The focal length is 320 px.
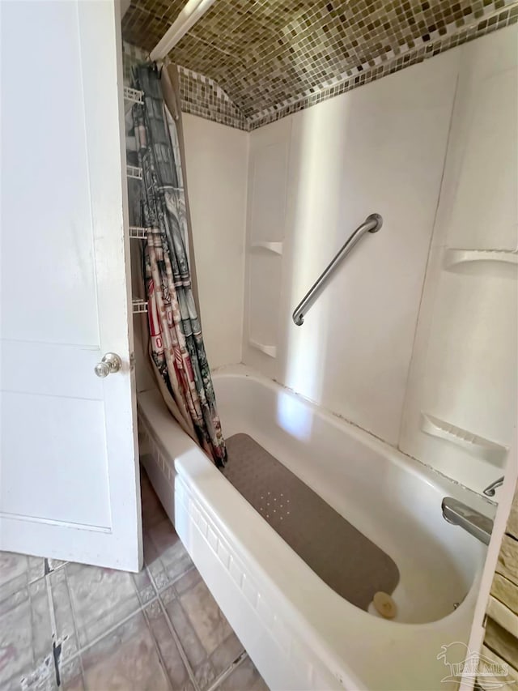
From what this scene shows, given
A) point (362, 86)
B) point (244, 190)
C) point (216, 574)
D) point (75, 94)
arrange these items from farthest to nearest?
point (244, 190), point (362, 86), point (216, 574), point (75, 94)

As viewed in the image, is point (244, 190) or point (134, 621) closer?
point (134, 621)

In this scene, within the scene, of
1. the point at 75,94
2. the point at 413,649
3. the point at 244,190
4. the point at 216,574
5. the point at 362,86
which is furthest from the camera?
the point at 244,190

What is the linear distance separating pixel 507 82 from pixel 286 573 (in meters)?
1.58

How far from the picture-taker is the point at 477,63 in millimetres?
1028

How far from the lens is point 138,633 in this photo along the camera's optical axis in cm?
111

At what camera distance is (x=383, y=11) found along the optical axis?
1.10m

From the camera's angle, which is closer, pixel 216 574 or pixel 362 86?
pixel 216 574

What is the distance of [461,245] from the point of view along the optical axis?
1.13 m

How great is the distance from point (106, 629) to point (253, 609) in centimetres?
60

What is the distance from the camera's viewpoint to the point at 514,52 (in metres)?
0.95

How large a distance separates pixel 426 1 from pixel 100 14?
1006 millimetres

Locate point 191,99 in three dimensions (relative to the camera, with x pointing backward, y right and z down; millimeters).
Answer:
(-1675, -356, -1296)

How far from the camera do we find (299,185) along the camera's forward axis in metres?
1.67

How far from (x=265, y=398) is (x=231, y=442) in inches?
13.7

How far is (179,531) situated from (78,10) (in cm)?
177

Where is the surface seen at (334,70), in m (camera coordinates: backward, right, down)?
(-1.38, 0.33, -1.19)

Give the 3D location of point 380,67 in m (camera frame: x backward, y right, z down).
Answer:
(-1.27, 0.49, -1.11)

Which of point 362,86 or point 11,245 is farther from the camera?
point 362,86

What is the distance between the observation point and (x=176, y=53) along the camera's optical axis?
1.48 metres

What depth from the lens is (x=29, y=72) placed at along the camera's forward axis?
903 mm

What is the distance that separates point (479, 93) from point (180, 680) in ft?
6.91

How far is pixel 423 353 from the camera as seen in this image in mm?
1294
